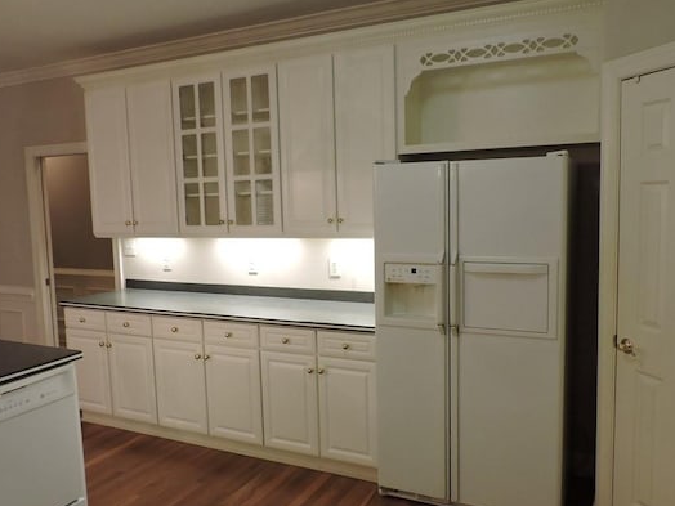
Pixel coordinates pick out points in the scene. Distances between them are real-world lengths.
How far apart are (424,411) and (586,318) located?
3.32ft

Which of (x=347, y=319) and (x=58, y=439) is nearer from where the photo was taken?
(x=58, y=439)

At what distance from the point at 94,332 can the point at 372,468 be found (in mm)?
2028

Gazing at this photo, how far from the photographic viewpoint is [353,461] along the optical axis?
297cm

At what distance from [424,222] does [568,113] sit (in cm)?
103

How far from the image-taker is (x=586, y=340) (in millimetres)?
2922

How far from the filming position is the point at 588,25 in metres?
2.59

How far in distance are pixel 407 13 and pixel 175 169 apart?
1706mm

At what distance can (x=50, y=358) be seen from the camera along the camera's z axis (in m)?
2.34

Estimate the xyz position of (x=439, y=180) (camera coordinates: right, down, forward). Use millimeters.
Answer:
(463, -326, 2529)

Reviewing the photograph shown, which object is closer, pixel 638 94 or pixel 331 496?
pixel 638 94

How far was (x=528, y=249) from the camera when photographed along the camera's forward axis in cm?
240

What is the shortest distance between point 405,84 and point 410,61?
119 mm

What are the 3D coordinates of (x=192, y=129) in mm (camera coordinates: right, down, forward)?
(-924, -788, 3553)

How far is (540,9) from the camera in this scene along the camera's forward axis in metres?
2.64

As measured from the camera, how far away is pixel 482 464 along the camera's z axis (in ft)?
8.46

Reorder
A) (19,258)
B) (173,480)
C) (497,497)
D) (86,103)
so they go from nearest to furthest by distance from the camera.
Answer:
(497,497), (173,480), (86,103), (19,258)

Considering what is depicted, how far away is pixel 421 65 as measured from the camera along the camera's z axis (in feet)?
9.52

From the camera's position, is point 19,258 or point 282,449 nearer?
point 282,449

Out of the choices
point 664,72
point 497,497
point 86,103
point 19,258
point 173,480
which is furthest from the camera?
point 19,258

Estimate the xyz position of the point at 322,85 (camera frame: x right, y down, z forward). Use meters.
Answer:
(-0.08, -0.93, 3.10)

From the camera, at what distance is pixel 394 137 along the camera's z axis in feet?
9.70

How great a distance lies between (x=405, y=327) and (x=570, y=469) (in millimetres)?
1165
